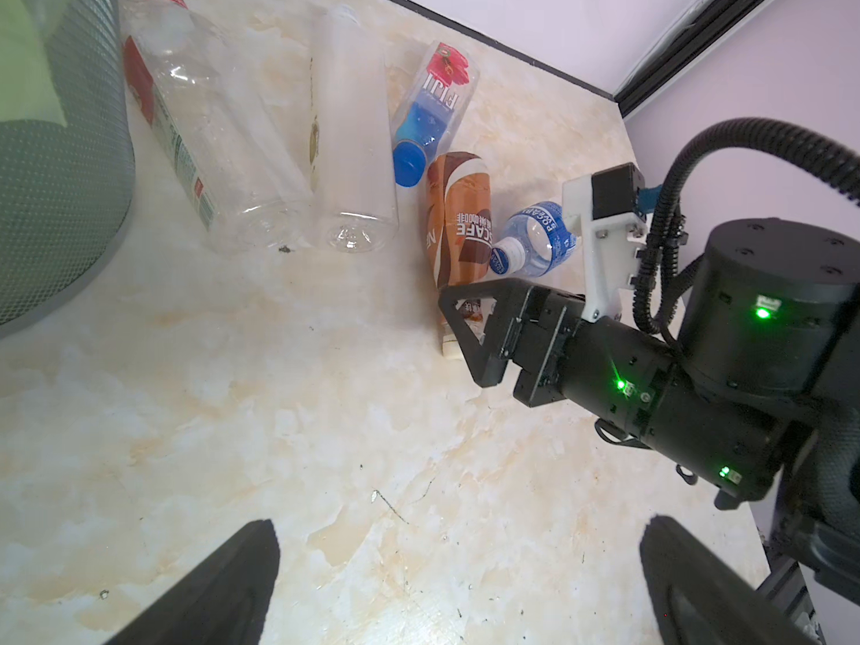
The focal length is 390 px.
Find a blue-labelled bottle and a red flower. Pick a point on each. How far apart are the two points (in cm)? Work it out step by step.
Blue-labelled bottle: pixel (537, 243), depth: about 36.6 cm
Red flower: pixel (448, 65), depth: about 36.8 cm
Gap across the image: about 17.9 cm
Depth gap = 36.8 - 36.6 = 0.2 cm
Distance = sqrt(gap across the image^2 + depth gap^2) = sqrt(17.9^2 + 0.2^2) = 17.9 cm
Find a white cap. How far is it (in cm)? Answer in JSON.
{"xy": [506, 260], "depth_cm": 35.3}
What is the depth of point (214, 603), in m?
0.074
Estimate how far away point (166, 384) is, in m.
0.229
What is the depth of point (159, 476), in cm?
21.6
